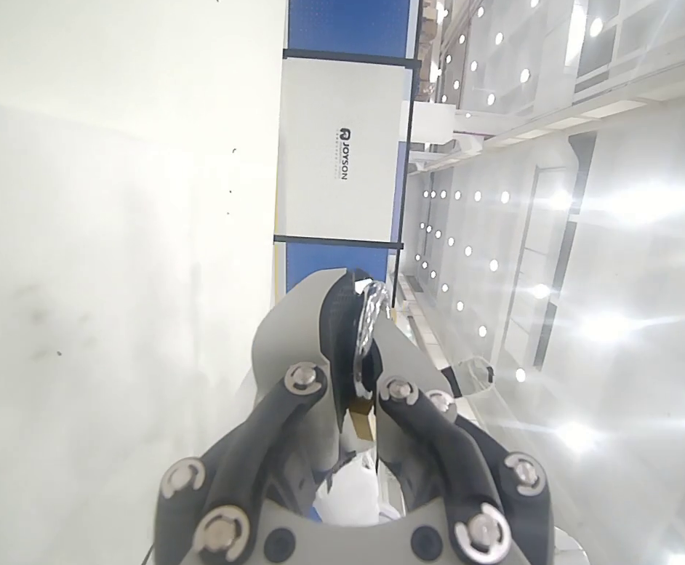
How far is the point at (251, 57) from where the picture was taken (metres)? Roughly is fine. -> 0.4m.
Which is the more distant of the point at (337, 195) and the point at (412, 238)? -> The point at (412, 238).
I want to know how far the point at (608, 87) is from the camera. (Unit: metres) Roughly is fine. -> 3.5m.
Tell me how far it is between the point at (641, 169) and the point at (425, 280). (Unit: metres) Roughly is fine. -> 4.5m.
